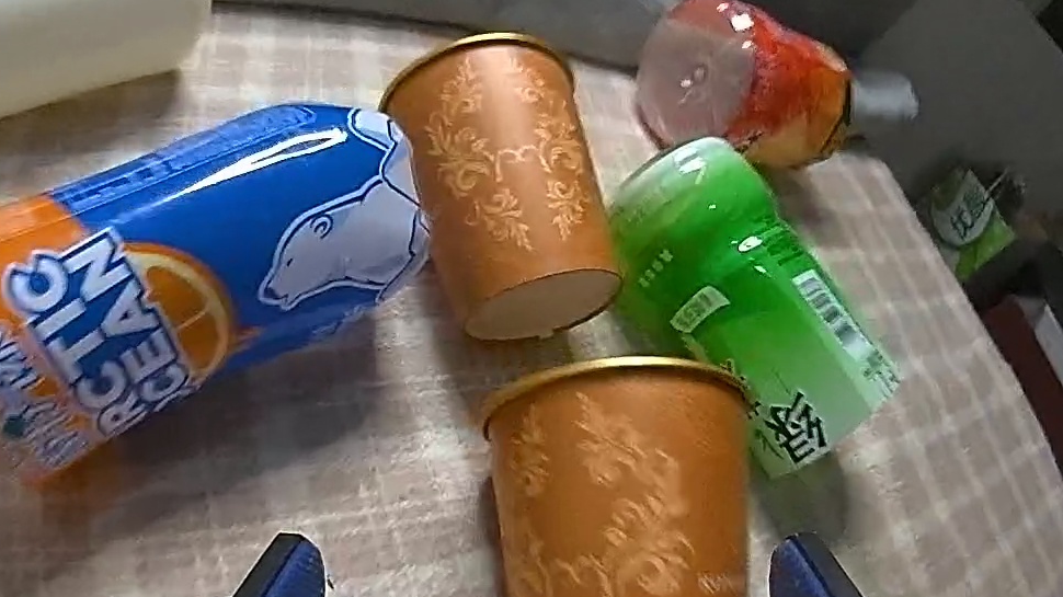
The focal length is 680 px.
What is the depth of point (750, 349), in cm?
22.0
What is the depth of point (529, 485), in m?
0.152
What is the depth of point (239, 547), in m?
0.154
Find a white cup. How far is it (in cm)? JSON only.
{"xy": [71, 0], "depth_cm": 14.9}
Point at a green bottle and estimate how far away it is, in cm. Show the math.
Location: (723, 287)
Edges: (639, 171), (834, 446)
Size in pixels = √((834 - 639)² + (446 - 171)²) = 337 px
Real size ≈ 11.5 cm
Depth = focal length × real size / size in pixels = 680 × 11.5 / 337 = 23.2 cm
